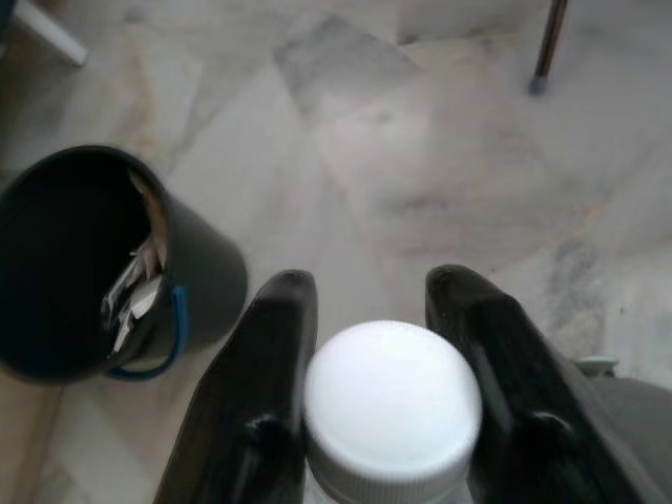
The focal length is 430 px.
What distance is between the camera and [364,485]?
5.8 cm

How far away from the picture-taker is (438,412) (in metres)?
0.061

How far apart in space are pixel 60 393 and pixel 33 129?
22.85 inches

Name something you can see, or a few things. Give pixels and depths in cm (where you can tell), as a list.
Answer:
- white cap (391, 394): 6.3 cm
- black rubbish bin (201, 274)

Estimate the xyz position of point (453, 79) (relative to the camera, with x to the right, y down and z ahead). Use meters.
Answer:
(0.209, -0.313, 0.786)

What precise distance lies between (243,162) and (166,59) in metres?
0.308

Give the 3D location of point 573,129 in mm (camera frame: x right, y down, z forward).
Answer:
(389, -198, 706)

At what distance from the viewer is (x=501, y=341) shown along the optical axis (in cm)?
6.4

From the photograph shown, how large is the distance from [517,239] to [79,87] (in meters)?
0.964

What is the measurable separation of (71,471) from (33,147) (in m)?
0.684

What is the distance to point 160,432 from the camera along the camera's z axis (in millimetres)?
783

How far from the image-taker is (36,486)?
31.26 inches

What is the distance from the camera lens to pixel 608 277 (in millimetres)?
622

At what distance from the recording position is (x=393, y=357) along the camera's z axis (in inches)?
2.69

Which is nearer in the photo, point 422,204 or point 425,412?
point 425,412

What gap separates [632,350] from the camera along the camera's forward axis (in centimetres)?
59.5

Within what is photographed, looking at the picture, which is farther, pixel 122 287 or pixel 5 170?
pixel 5 170
